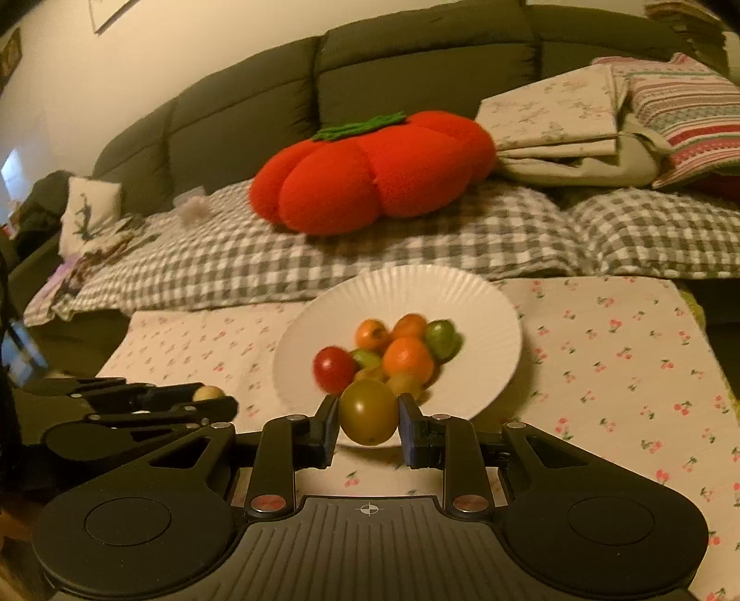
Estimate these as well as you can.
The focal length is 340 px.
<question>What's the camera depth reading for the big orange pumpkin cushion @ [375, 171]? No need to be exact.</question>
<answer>0.37 m</answer>
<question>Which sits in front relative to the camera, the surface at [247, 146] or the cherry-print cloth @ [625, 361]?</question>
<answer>the cherry-print cloth @ [625, 361]</answer>
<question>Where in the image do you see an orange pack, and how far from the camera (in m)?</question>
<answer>not in view</answer>
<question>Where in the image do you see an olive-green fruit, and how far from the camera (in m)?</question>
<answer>[369, 412], 0.13 m</answer>
